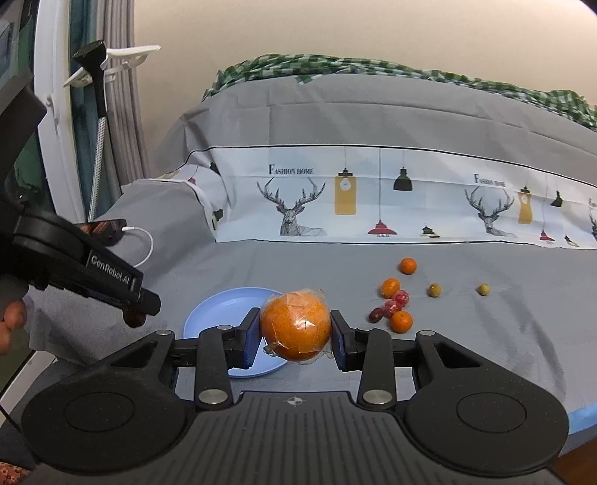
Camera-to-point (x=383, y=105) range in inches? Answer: Roughly 27.1 inches.
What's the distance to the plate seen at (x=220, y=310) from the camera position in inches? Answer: Roughly 18.8 inches.
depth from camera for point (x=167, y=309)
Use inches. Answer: Roughly 18.4 inches.
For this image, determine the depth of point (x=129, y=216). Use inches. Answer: Roughly 18.5 inches.
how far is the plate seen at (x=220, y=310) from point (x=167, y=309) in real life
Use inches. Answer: Roughly 4.0 inches.
